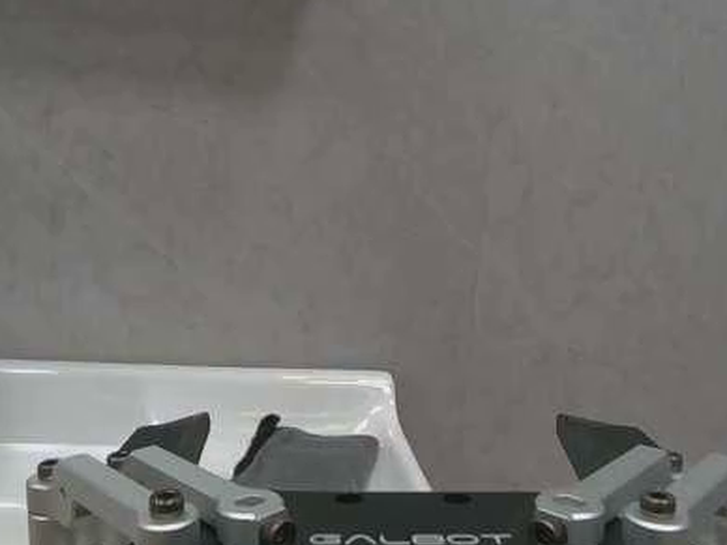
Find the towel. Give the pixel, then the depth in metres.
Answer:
[306, 457], 0.563 metres

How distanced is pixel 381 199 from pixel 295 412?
209 millimetres

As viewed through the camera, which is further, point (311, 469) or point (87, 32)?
point (87, 32)

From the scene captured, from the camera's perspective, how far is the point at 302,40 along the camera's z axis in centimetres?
63.3

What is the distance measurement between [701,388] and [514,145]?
0.331 metres

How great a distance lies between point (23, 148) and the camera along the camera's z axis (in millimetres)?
611

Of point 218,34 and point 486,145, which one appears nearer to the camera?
point 218,34

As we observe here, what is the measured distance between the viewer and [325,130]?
2.138 feet

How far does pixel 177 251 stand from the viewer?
65.0cm

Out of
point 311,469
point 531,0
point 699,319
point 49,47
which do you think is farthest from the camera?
point 699,319

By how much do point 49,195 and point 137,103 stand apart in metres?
0.110

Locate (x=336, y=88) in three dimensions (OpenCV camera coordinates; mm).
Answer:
(-24, -163, 646)

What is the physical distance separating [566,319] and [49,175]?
0.501m

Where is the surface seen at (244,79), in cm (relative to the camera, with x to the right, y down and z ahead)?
(-10.4, -16.8, 63.1)

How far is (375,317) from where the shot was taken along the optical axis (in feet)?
2.278

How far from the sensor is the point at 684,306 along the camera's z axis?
0.747 metres

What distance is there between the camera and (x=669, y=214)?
2.379 ft

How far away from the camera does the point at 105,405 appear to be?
0.635 m
